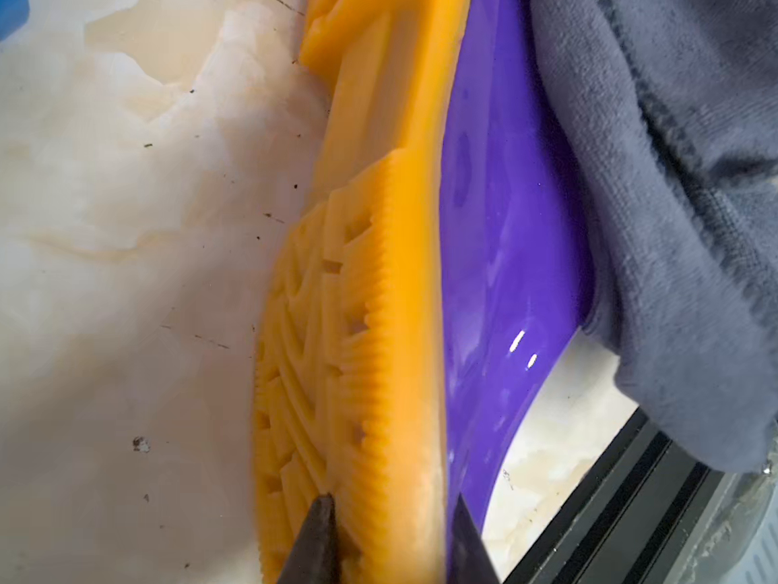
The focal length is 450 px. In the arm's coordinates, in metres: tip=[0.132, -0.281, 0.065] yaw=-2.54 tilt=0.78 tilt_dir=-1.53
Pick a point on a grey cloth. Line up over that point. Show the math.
Grey cloth: pixel (681, 78)
Spot straight below the gripper: (299, 469)
Error right in the image ≈ 0.123 m
Error up in the image ≈ 0.126 m
Image right, in the arm's axes = (cos(yaw), sin(yaw)) = (cos(-2.54), sin(-2.54)) = (-0.824, -0.566)
Image up, in the arm's axes = (-sin(yaw), cos(yaw)) = (0.566, -0.824)
Move = error right × image right + error up × image up = 0.123 × (-0.824, -0.566) + 0.126 × (0.566, -0.824) = (-0.030, -0.173) m
Goal = tip + move = (0.132, -0.281) + (-0.030, -0.173) = (0.102, -0.454) m
Length of the move = √((-0.030)² + (-0.173)²) = 0.176 m
Lined up already (within 0.02 m)? 0.176 ≥ 0.02, so no
